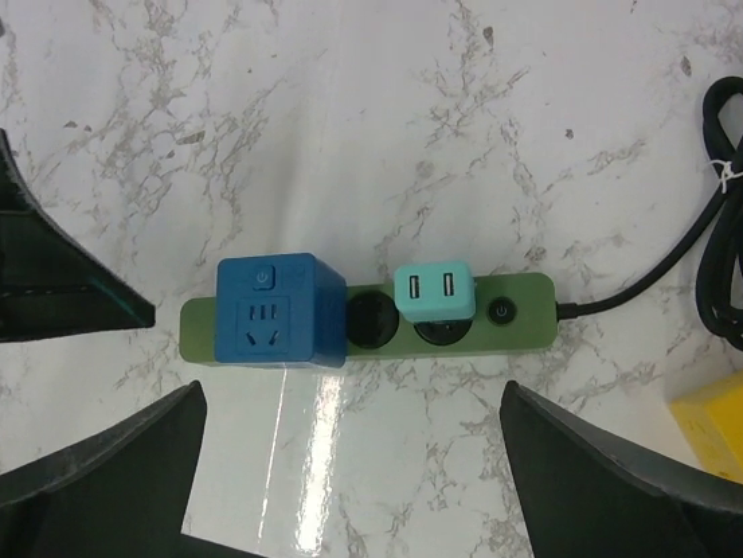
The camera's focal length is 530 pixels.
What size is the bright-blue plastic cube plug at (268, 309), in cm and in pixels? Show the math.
True size ≈ 7.6 cm
Edge pixels: (216, 309), (344, 309)
Size in pixels = 344 - 216 = 128 px
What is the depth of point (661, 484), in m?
0.079
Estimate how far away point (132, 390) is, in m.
0.404
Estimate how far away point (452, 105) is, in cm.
36.9
